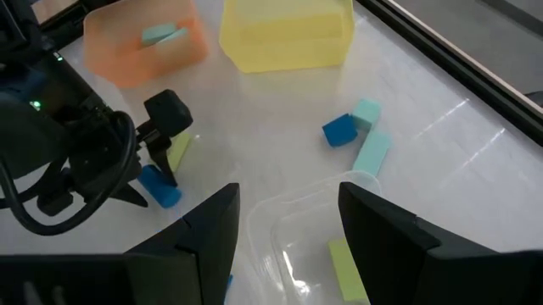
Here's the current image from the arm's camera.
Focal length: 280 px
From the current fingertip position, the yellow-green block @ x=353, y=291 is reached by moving 7.5 centimetres right, 17.8 centimetres down and 11.8 centimetres forward.
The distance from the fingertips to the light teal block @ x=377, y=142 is 27.3 centimetres.
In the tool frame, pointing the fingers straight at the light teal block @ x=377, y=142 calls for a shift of 12.6 centimetres right and 5.7 centimetres down.
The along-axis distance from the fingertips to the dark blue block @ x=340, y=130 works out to 24.9 centimetres.
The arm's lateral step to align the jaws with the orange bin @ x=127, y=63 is 23.4 centimetres left.
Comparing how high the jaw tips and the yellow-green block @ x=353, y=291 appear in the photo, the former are higher.
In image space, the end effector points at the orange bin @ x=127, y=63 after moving up.
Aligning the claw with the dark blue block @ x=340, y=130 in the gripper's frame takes 8.0 centimetres right and 4.4 centimetres down.
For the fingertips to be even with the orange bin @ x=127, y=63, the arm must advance 35.4 centimetres.
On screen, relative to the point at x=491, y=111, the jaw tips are lower.
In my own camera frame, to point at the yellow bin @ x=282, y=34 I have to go up.
